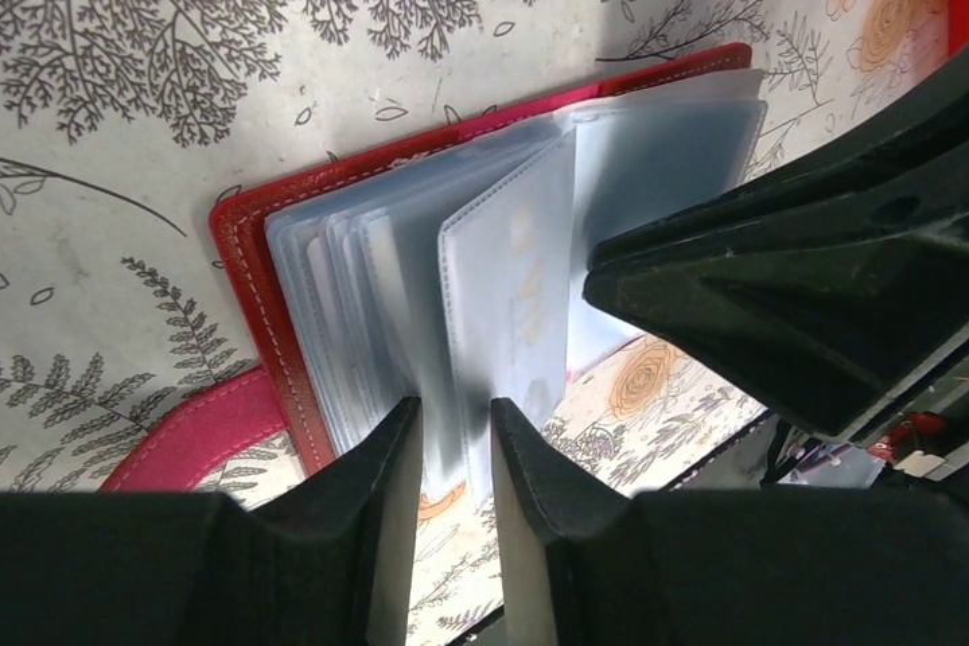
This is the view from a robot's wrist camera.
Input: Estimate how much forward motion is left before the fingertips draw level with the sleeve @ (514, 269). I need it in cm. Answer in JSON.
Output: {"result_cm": 2.1}
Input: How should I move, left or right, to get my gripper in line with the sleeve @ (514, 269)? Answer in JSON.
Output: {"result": "right"}
